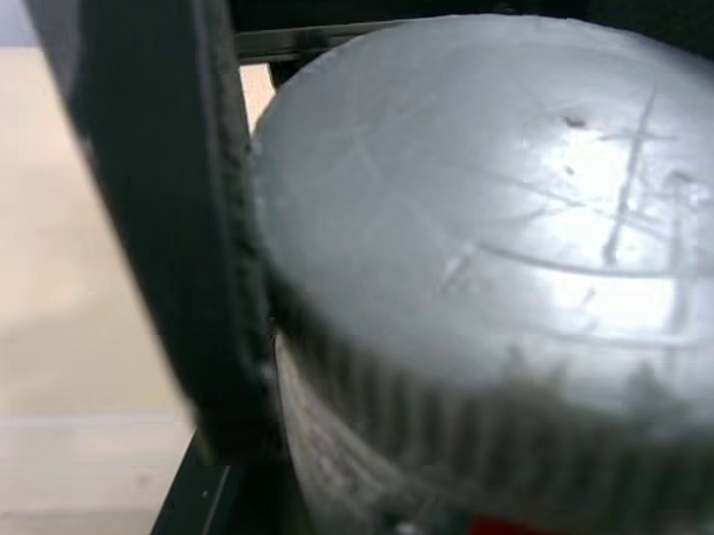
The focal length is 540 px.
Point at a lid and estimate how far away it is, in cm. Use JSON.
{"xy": [522, 215], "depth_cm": 5.6}
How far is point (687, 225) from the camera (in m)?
0.060
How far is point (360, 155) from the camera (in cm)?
6.3
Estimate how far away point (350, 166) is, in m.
0.062
